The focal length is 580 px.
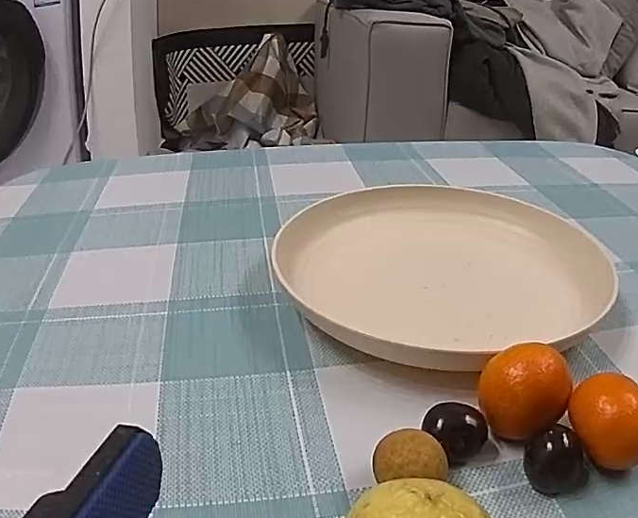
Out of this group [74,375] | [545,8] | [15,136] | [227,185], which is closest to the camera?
[74,375]

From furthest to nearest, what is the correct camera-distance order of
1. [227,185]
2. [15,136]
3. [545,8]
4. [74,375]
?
[545,8]
[15,136]
[227,185]
[74,375]

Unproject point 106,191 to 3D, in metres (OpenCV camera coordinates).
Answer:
(-0.216, -0.068, 0.557)

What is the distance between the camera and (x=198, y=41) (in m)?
1.928

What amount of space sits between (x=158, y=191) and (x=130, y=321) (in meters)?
0.227

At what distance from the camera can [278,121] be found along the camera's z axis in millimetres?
1995

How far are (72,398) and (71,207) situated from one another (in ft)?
0.924

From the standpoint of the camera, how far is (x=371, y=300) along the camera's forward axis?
0.371m

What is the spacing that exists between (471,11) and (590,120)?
1.520ft

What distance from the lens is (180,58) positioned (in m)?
1.944

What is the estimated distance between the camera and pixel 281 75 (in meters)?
1.978

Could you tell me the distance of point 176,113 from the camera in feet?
6.698

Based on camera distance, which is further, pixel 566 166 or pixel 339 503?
pixel 566 166

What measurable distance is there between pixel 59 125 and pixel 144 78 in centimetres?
33.1

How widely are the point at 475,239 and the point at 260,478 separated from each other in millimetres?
268

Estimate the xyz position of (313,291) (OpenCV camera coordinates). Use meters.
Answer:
(-0.004, 0.021, 0.377)

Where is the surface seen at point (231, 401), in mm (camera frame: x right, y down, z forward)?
(-46, 73, 292)

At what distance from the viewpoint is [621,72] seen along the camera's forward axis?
1.680 metres

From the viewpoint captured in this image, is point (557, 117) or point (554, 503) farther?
point (557, 117)

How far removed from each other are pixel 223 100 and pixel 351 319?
5.838ft

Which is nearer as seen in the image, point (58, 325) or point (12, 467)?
point (12, 467)

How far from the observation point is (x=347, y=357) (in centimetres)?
32.6

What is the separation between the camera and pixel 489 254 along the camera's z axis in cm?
42.0
